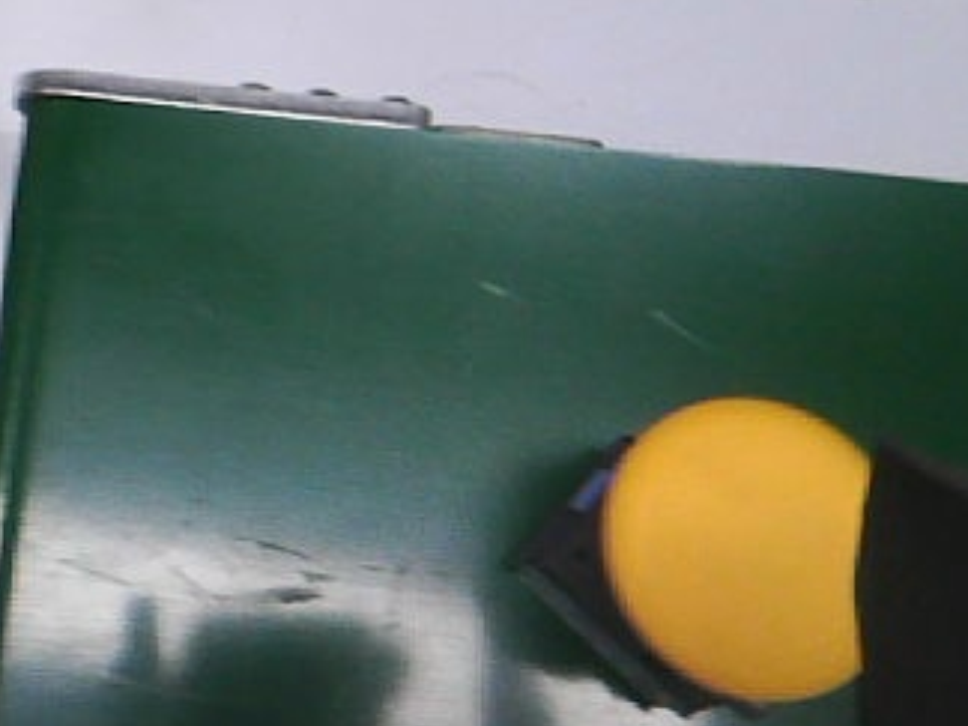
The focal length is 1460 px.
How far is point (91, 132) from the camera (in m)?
0.277
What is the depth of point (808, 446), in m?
0.201
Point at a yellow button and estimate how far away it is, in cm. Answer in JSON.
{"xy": [736, 497], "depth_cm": 19.9}
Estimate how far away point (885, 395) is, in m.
0.265
